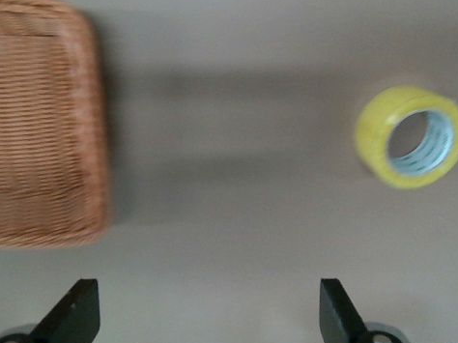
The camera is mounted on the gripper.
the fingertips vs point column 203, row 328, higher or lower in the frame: higher
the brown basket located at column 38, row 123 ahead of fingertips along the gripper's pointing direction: 23.3 cm
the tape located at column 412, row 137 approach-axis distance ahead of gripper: 29.2 cm
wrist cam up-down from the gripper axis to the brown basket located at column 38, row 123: up by 6.5 cm
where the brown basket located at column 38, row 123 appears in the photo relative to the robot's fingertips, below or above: above
